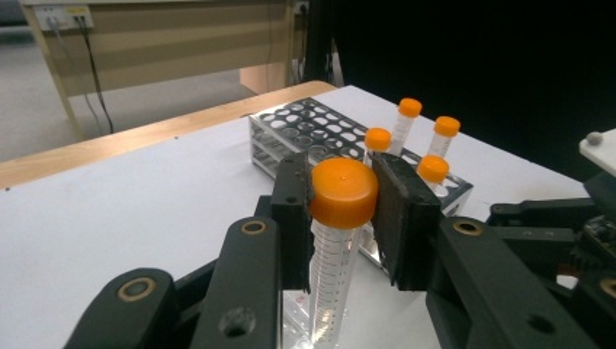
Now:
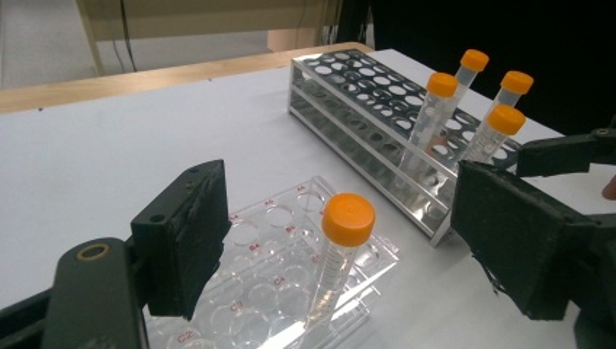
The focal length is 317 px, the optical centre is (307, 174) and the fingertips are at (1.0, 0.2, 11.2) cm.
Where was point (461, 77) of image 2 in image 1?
[398, 125]
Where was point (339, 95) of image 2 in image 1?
[293, 148]
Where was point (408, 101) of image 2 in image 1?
[358, 147]
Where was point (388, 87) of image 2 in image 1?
[340, 135]
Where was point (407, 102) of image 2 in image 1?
[358, 148]
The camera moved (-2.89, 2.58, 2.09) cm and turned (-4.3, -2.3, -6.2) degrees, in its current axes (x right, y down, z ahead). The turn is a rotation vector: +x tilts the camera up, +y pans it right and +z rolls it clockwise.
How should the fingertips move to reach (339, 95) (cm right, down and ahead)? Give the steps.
In image 1: (293, 148)
Lens distortion: small
Without the rotation = (293, 148) rotated by (4.3, 2.3, 6.2) degrees = (310, 123)
Parallax in x = 310 - 339 = -29 px
Pixels from centre = 310 - 307 = 3 px
Depth = (focal length * move right - pixels from centre * move ahead) / parallax = (317 * (-2.89) - 3 * 2.09) / (-29) = (-916.13 - 6.27) / (-29) = -922.4 / (-29) = 31.8 cm
Right of the camera = (x - centre x) * depth / focal length = (339 - 307) * 31.8 / 317 = 3.2 cm
Down from the camera = (y - centre y) * depth / focal length = (95 - 174) * 31.8 / 317 = -7.9 cm
Offset = (right, down, depth) - fingertips = (3.2, -7.9, 31.8) - (1.0, 0.2, 11.2) = (2.2, -8.1, 20.6) cm
Between the fingers? no
